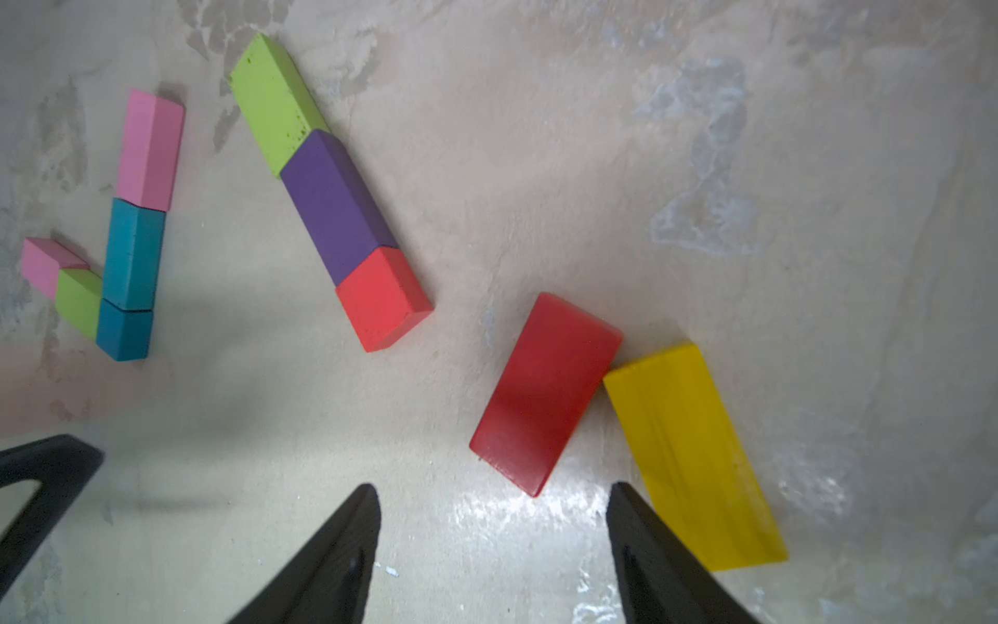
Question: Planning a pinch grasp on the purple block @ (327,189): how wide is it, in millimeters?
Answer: Approximately 32 millimeters.

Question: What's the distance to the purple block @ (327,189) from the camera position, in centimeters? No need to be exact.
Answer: Close to 15 centimeters.

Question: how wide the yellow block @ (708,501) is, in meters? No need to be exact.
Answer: Maybe 0.03 meters.

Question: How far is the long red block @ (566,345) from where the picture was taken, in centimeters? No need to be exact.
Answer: Its depth is about 12 centimeters.

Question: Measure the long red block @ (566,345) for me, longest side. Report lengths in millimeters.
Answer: It's 61 millimeters long.

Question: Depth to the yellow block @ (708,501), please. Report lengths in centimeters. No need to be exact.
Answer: Depth: 10 centimeters.

